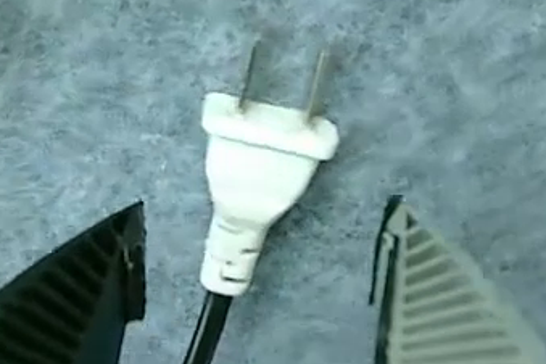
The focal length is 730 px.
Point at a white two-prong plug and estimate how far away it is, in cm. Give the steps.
Location: (268, 148)
Endpoints: (206, 171), (312, 173)
Size in the image = √((312 - 206)² + (173 - 171)²) = 106 px
Physical size ≈ 2.0 cm
Depth = focal length · physical size / size in the image = 730 · 2.0 / 106 = 13.8 cm
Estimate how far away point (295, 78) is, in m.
0.143
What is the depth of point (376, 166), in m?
0.151
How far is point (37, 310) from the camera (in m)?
0.102
